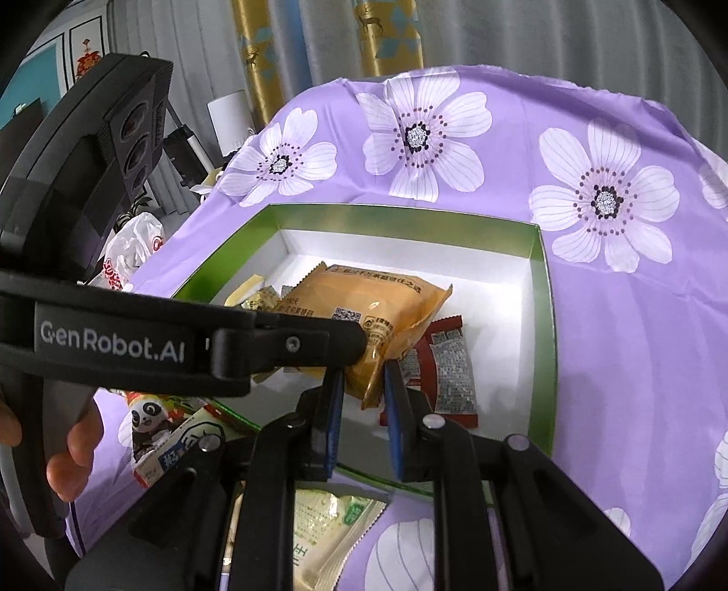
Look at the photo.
For the log: distance between the white plastic bag @ (132, 250) and the red packet @ (450, 363)? About 84.7 centimetres.
Could you work out the distance between pixel (517, 112) and pixel (155, 244)? About 87.1 centimetres.
In this picture, how far from the camera is the red packet @ (450, 363)? About 17.7 centimetres.
